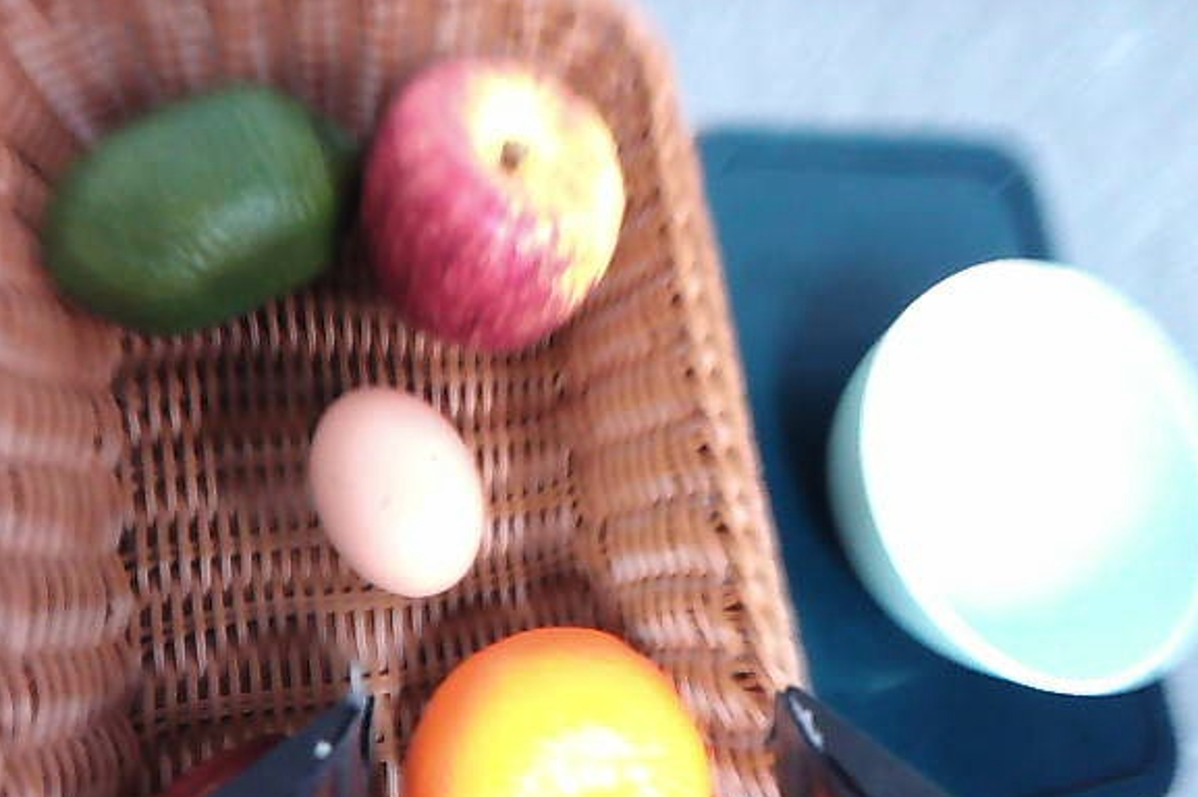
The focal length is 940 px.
**Sweeping your eyes across the image from right to left, which do you reach first, the green fruit at column 208, row 208 or the apple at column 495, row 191?
(A) the green fruit
(B) the apple**
B

**To look directly at the green fruit at column 208, row 208, should a person facing the camera head-on turn right or left?
(A) left
(B) right**
B

